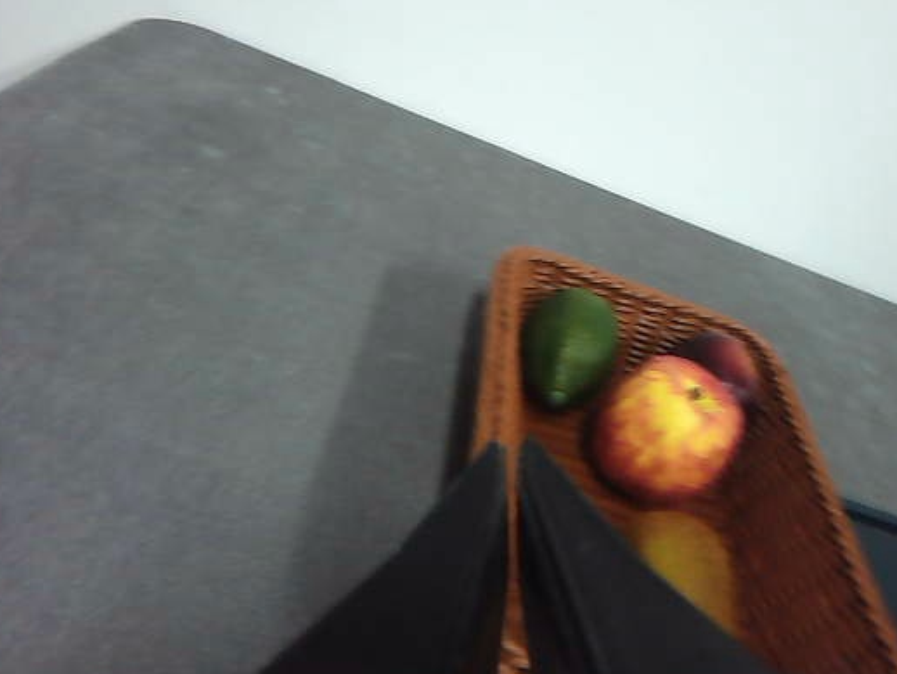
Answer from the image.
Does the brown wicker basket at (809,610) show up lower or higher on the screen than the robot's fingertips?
lower
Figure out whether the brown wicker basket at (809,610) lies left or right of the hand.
right
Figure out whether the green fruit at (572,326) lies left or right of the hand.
right
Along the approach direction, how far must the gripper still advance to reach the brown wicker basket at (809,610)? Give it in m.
0.183m
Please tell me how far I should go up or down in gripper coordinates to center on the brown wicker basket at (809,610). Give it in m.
down 0.202m
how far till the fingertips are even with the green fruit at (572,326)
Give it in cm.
28.8cm
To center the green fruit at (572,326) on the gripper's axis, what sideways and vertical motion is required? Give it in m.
right 0.031m; down 0.106m
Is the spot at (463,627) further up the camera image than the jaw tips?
no
